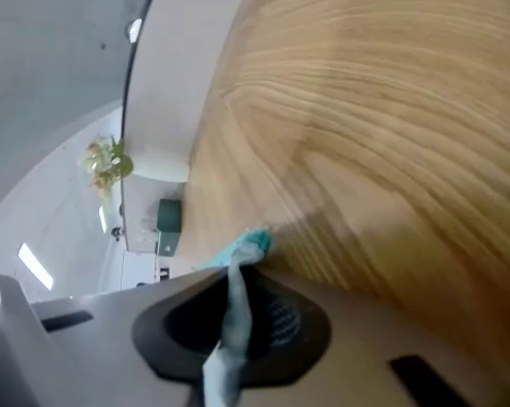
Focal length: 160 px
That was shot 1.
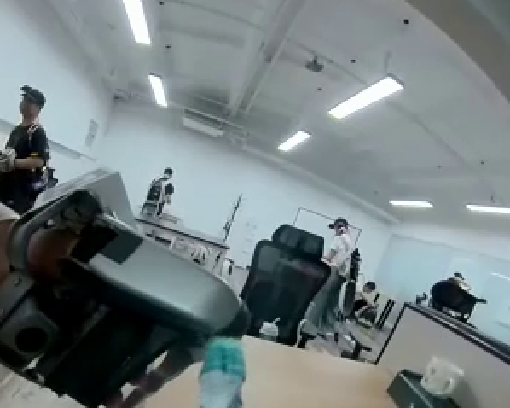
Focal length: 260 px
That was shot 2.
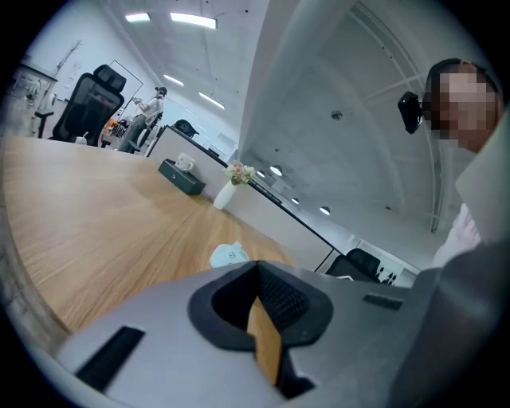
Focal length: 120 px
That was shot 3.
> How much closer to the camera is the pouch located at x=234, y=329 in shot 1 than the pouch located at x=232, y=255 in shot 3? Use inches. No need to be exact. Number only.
7
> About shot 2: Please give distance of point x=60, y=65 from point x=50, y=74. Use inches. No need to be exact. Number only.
11
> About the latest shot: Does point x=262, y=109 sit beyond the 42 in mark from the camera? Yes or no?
yes
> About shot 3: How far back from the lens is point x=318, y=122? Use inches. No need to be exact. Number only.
97
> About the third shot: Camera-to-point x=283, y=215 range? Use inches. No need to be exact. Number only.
35
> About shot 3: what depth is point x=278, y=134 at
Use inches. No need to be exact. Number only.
152
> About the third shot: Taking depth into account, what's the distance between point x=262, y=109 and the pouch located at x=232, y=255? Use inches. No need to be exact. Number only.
105
